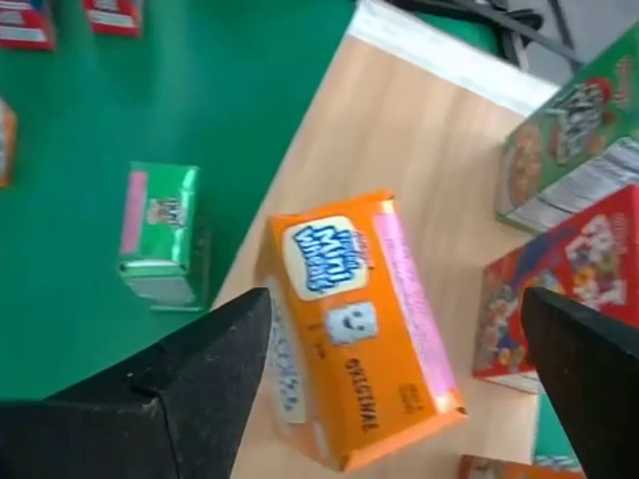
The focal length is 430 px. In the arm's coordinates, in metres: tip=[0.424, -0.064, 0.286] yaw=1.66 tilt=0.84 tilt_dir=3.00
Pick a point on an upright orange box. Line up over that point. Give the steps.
Upright orange box: pixel (358, 326)
Going straight down, the gripper lands at: (394, 321)
Error right in the picture ≈ -0.010 m
Error up in the picture ≈ -0.002 m
Picture right, in the arm's axes = (cos(yaw), sin(yaw)) = (cos(1.66), sin(1.66)) = (-0.089, 0.996)
Picture up, in the arm's axes = (-sin(yaw), cos(yaw)) = (-0.996, -0.089)
Move = error right × picture right + error up × picture up = -0.010 × (-0.089, 0.996) + (-0.002) × (-0.996, -0.089) = (0.003, -0.010) m
New position = tip + move = (0.424, -0.064) + (0.003, -0.010) = (0.427, -0.074) m
Length of the move = √(0.003² + (-0.010)²) = 0.010 m
Lined up before moving (within 0.02 m)? 0.010 < 0.02, so yes
